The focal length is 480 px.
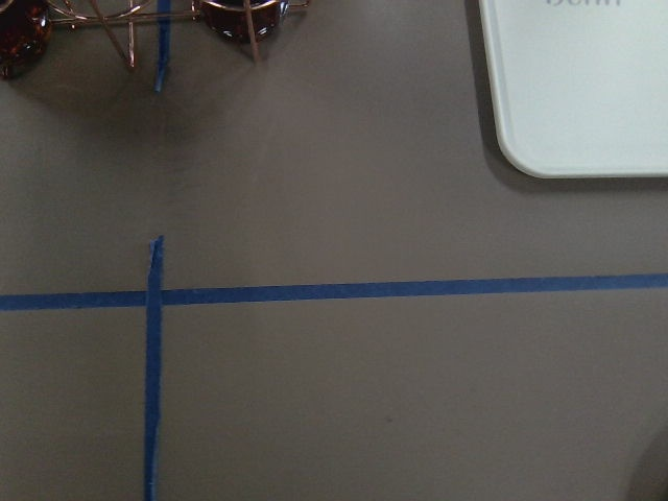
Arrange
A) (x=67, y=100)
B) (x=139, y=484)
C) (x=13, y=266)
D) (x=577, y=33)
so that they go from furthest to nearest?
(x=577, y=33) > (x=67, y=100) > (x=13, y=266) > (x=139, y=484)

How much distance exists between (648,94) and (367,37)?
21.2cm

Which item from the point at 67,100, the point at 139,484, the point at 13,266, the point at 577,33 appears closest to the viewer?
the point at 139,484

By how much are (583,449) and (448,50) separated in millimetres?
292

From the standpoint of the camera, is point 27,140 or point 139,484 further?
point 27,140

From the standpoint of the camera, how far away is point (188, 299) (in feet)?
1.036

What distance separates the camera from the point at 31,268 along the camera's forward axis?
0.315m

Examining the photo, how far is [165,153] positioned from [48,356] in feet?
0.495

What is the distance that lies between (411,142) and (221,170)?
0.444 feet

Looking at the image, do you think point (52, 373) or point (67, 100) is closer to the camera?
point (52, 373)

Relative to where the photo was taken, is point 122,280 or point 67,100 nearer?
point 122,280

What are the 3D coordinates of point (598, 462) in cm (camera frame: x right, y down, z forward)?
(16.8, 13.4, 30.7)

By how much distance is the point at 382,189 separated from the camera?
1.107ft

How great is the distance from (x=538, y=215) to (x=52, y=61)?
0.361 meters

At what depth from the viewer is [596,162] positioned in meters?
0.344

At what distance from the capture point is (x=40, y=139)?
333 mm

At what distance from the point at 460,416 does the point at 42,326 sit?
0.273m

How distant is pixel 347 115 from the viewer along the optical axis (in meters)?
0.348

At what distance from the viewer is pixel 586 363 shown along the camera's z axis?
0.319m

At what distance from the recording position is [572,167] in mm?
341

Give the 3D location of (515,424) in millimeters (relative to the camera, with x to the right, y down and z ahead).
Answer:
(116, 110, 309)

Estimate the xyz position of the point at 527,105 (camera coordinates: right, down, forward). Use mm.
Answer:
(140, -106, 350)

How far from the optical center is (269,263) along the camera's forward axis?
0.323 metres
